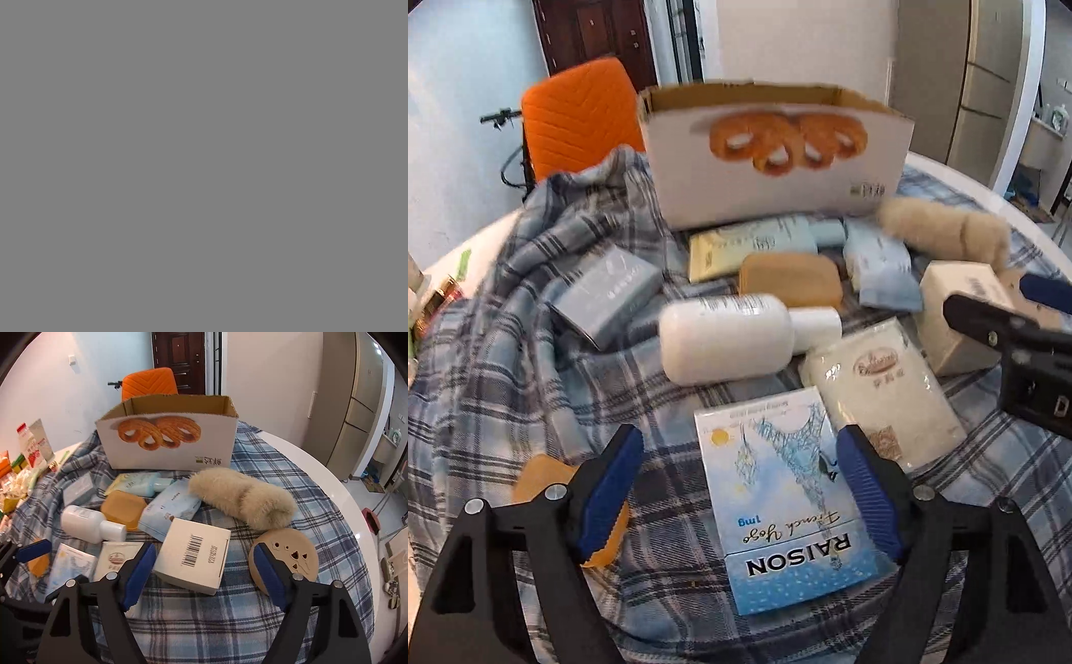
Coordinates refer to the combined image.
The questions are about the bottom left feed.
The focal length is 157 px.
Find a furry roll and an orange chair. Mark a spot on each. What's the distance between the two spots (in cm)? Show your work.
Furry roll: pixel (242, 495), depth ≈ 15.3 cm
Orange chair: pixel (149, 382), depth ≈ 75.3 cm
Gap across the image ≈ 86.7 cm
Depth gap = 75.3 - 15.3 = 60.0 cm
Total distance = sqrt(gap across the image^2 + depth gap^2) = sqrt(86.7^2 + 60.0^2) = 105.4 cm
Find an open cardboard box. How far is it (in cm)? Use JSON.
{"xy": [168, 439], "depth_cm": 19.6}
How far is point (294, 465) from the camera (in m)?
0.26
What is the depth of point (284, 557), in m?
0.13
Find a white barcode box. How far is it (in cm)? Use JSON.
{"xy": [194, 554], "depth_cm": 11.2}
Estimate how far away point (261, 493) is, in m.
0.14
